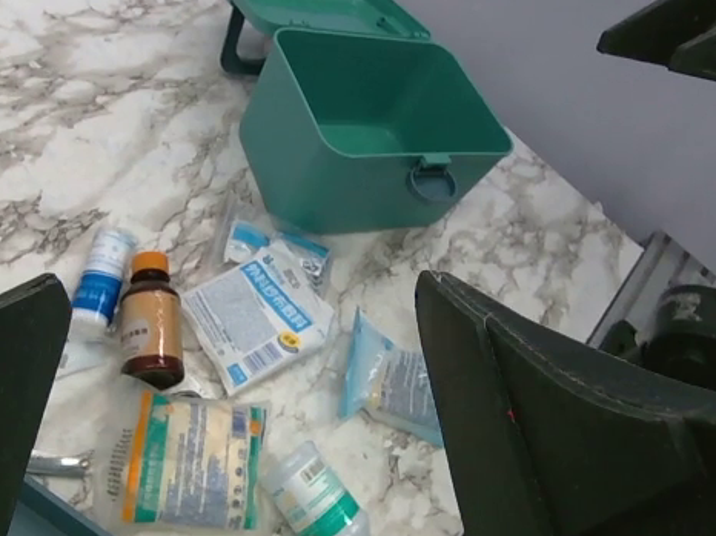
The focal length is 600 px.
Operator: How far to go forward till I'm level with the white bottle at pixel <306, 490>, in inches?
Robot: 1.1 inches.
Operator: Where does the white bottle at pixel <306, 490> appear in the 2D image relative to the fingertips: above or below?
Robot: Below.
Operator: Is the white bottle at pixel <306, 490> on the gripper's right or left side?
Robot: Right.
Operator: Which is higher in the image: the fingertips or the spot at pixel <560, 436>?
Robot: The fingertips.
